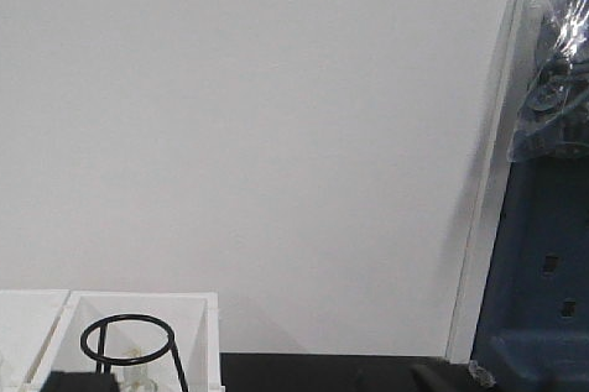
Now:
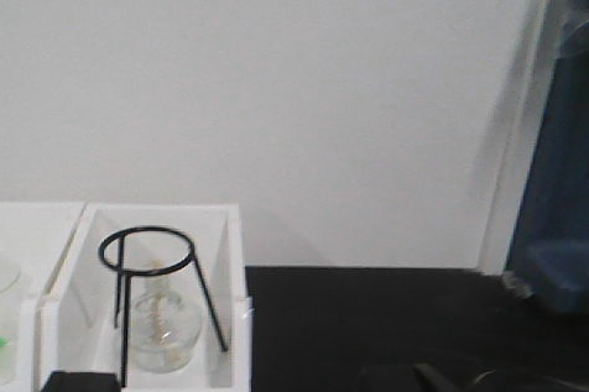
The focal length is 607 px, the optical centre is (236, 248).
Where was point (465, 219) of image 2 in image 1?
[433, 309]
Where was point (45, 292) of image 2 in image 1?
[25, 381]
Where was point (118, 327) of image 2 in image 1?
out of view
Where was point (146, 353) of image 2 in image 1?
out of view
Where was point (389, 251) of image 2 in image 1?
[361, 339]
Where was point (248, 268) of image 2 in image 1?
[224, 356]
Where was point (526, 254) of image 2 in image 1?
[489, 343]
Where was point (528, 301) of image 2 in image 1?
[492, 390]
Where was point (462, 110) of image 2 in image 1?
[424, 208]
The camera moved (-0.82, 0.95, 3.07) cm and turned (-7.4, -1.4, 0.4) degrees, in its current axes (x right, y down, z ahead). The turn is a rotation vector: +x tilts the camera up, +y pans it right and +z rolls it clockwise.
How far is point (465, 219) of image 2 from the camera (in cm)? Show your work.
Match in image 1: (433, 309)
Lens distortion: small
With the camera's turn undone = (433, 309) rotated by (7.4, 1.4, -0.4) degrees = (449, 229)
Parallax in x = 449 - 465 = -16 px
Pixels from centre = 449 - 236 = 213 px
Depth = (focal length * move right - pixels from centre * move ahead) / parallax = (607 * (-0.82) - 213 * 3.07) / (-16) = (-497.74 - 653.91) / (-16) = -1151.65 / (-16) = 72.0 cm
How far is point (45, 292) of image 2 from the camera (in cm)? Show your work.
Match in image 1: (25, 381)
Lens distortion: small
With the camera's turn undone = (25, 381) rotated by (7.4, 1.4, -0.4) degrees = (46, 301)
Parallax in y = 301 - 292 = 9 px, too small to triangulate
Estimated depth: about 48.7 cm
